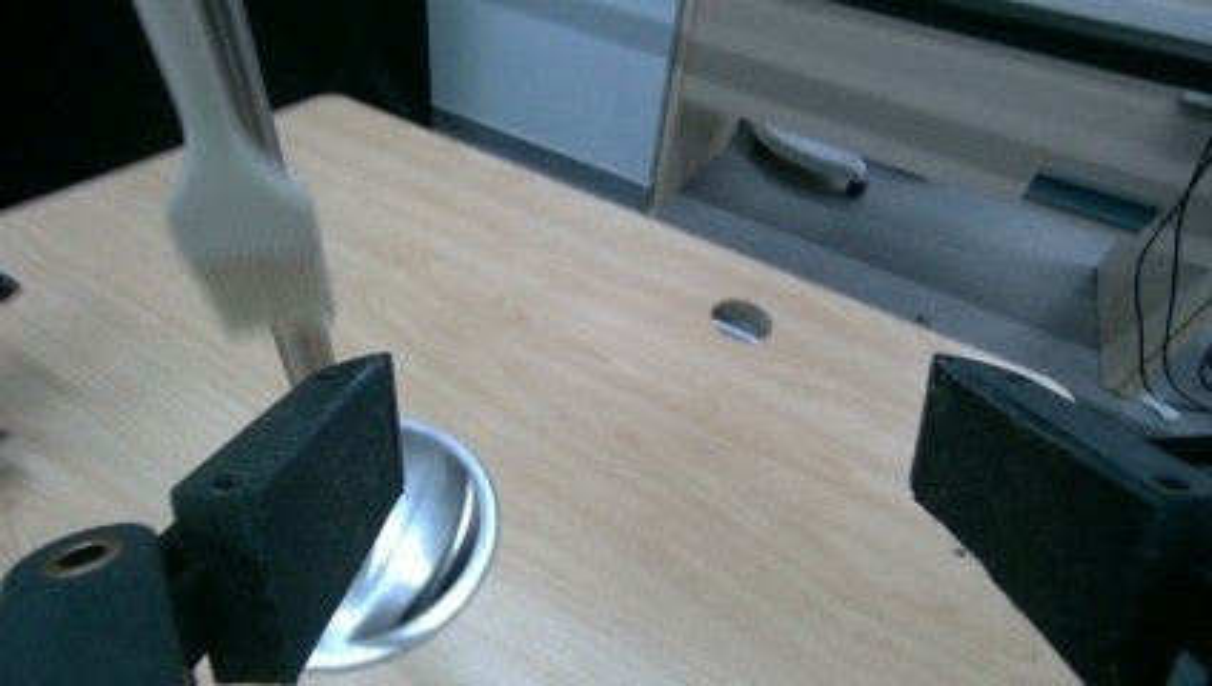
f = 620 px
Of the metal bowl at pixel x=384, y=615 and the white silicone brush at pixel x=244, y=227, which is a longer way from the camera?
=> the metal bowl
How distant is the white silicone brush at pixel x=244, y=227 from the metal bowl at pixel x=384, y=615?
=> 201 mm
